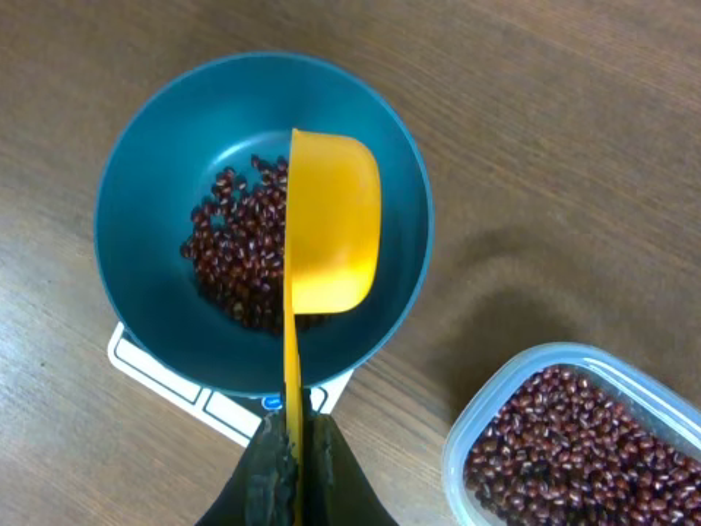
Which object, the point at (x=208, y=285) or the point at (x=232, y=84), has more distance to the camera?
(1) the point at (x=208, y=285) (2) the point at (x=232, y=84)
(1) the point at (x=208, y=285)
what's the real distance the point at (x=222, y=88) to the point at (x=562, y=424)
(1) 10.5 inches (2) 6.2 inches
(1) 10.5 inches
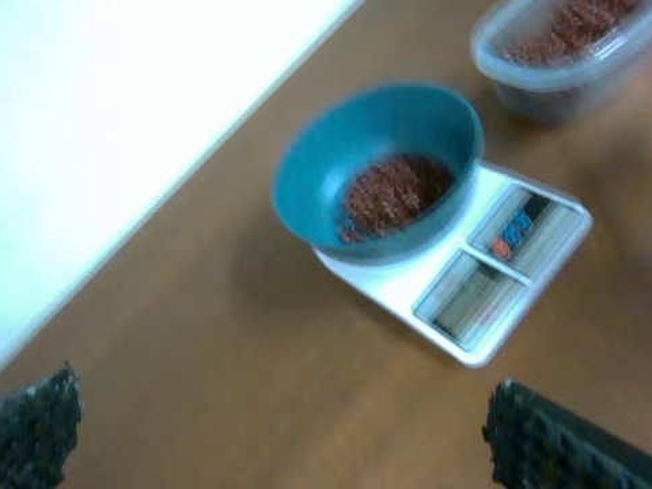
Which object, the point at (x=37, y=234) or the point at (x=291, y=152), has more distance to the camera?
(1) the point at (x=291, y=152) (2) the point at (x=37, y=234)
(2) the point at (x=37, y=234)
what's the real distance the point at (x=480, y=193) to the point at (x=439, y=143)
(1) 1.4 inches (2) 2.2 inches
(2) 2.2 inches
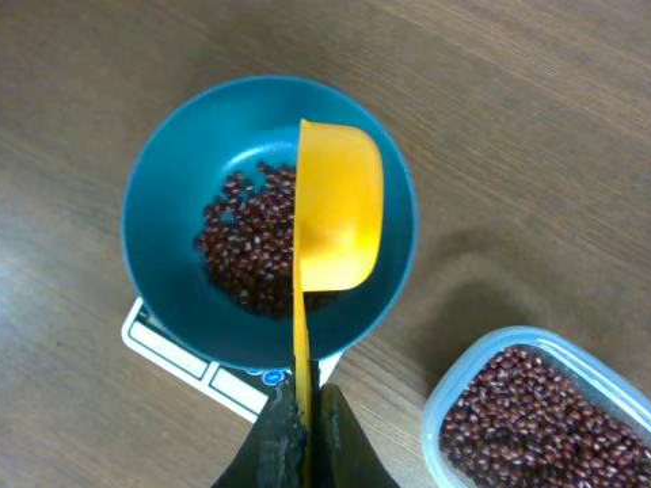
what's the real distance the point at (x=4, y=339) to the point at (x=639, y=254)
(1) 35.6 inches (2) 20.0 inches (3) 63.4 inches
(2) 20.0 inches
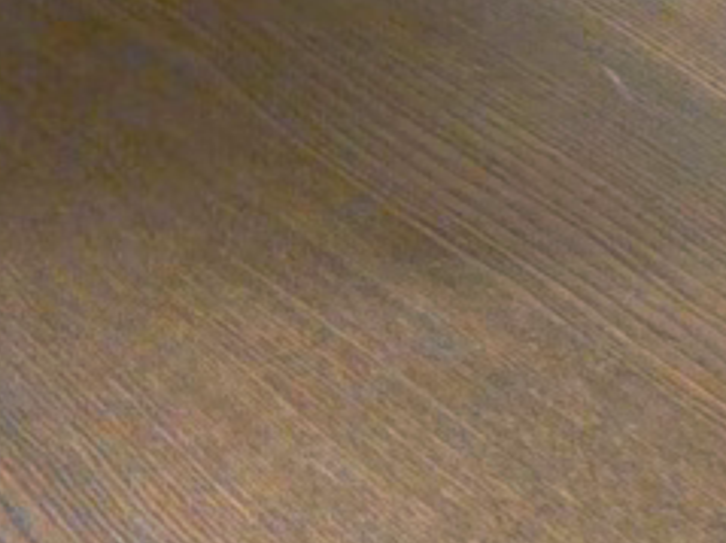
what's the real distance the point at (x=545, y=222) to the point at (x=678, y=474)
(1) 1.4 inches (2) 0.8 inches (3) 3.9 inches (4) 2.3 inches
(3) 3.9 inches
